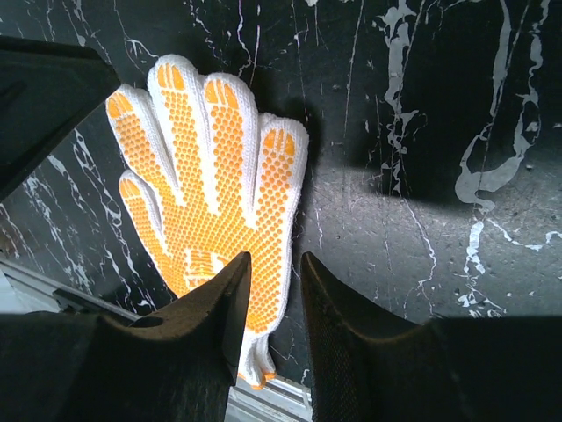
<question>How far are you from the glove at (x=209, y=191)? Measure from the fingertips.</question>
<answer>Around 7.3 centimeters to the glove at (x=209, y=191).</answer>
